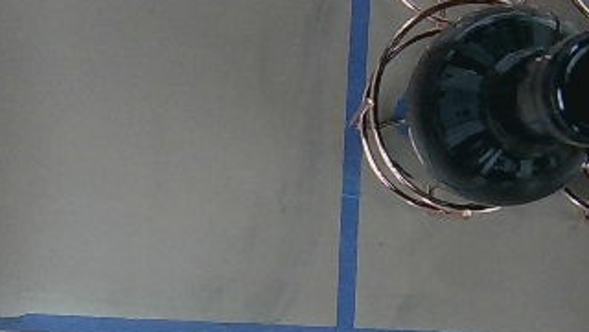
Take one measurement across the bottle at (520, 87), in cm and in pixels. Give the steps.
Physical span ≈ 6.5 cm
Opposite edges: (467, 17), (581, 166)
Span in pixels = √((581 - 467)² + (166 - 17)²) = 188 px
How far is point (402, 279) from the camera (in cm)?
46.5
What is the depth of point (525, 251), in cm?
46.6
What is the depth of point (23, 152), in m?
0.45
